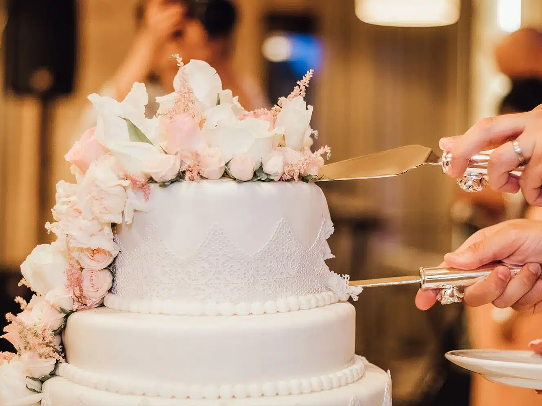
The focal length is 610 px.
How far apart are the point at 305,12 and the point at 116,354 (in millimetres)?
3263

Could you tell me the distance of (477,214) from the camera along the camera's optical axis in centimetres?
403

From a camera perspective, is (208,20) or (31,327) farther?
(208,20)

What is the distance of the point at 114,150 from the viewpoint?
1.33 metres

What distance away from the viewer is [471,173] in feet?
4.88

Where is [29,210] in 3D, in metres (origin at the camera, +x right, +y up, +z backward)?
(-1.57, -0.05, -3.98)

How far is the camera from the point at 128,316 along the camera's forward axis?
134cm

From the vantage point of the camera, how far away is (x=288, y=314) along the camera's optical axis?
1353 millimetres

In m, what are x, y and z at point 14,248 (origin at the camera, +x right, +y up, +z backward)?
(-1.65, -0.29, -3.94)

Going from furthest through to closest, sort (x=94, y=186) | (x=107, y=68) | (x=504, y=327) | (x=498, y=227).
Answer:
(x=107, y=68) > (x=504, y=327) > (x=498, y=227) > (x=94, y=186)

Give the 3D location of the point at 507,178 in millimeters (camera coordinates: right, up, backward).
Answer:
(576, 61, -1470)

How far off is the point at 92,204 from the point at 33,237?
2.88 m

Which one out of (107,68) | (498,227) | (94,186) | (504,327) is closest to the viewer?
(94,186)

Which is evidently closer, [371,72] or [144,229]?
[144,229]

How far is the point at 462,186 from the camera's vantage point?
1509 mm

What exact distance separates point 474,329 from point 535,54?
1.89 m

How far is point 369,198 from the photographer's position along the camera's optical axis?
406cm

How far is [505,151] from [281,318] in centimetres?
65

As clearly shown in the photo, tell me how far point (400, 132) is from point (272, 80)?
0.93 meters

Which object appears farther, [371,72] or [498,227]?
[371,72]

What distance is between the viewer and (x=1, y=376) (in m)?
1.45

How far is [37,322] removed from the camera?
1.44 m

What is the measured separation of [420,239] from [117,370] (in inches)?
119
